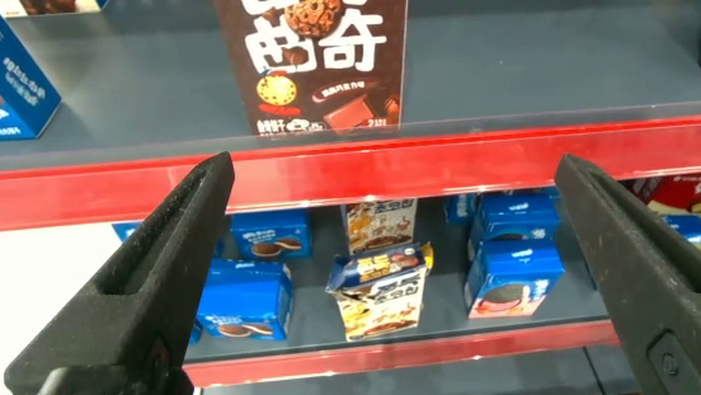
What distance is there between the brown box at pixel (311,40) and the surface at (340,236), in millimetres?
503 millimetres

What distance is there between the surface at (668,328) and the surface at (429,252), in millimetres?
424 millimetres

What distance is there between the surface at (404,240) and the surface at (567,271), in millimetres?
277 millimetres

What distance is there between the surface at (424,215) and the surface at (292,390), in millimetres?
447 millimetres

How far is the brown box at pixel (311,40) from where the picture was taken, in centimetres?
20.8 centimetres

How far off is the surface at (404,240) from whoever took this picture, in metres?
0.604 metres

